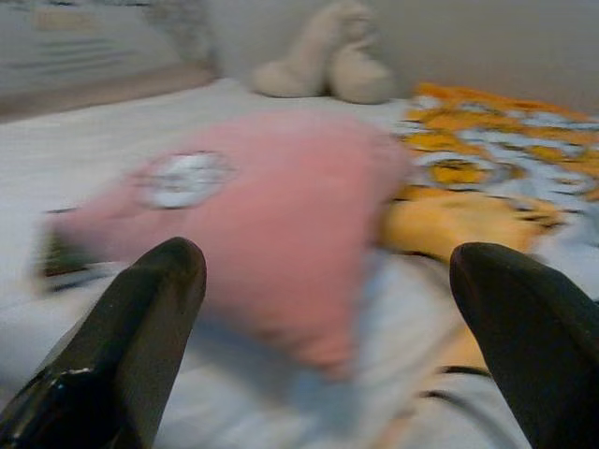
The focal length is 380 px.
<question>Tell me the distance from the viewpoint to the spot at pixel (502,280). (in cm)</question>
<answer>I'd estimate 8.1 cm.</answer>
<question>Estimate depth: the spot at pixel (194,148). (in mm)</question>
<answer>371 mm.</answer>
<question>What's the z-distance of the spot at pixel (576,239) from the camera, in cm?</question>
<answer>It's roughly 33.8 cm from the lens.</answer>
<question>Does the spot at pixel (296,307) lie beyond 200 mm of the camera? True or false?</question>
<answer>true</answer>
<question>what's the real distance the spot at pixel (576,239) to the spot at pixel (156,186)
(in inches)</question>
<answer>About 14.7 in apart.</answer>
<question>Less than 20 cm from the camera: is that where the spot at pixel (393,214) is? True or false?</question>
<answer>false</answer>
